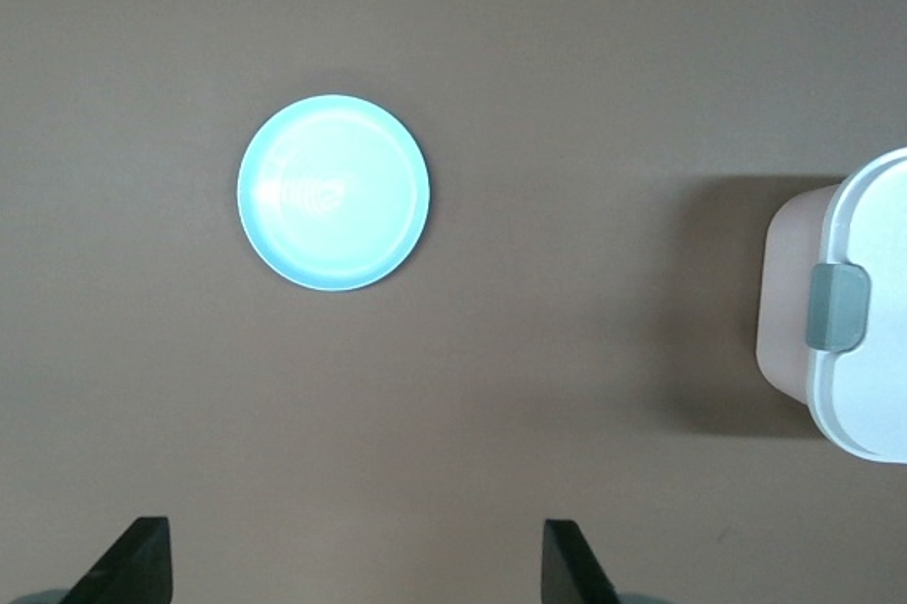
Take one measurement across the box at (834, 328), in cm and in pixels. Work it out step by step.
Real size: about 19.3 cm
Edge pixels: (834, 188), (834, 442)
Apparent size = 442 - 188 = 254 px
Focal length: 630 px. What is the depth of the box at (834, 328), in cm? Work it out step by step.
Depth = focal length * real size / apparent size = 630 * 19.3 / 254 = 47.9 cm
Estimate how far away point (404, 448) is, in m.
0.653
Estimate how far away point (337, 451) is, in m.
0.657
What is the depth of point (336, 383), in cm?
64.8
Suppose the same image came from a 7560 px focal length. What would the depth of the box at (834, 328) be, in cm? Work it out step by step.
Depth = focal length * real size / apparent size = 7560 * 19.3 / 254 = 574.4 cm
